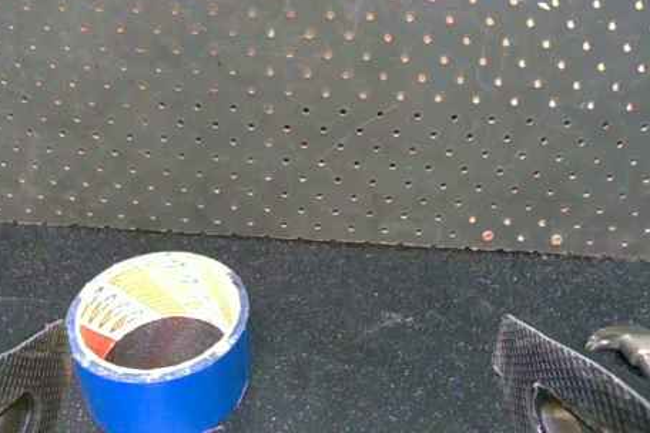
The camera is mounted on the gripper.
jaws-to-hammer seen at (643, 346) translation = 0.205 m right / 0.137 m down / 0.121 m forward
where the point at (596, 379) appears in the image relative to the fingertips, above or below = below
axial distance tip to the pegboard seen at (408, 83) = 0.234 m
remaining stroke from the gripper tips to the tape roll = 0.144 m
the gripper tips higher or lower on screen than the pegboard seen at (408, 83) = lower
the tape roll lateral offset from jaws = 0.082 m left
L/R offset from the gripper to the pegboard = 0.079 m right
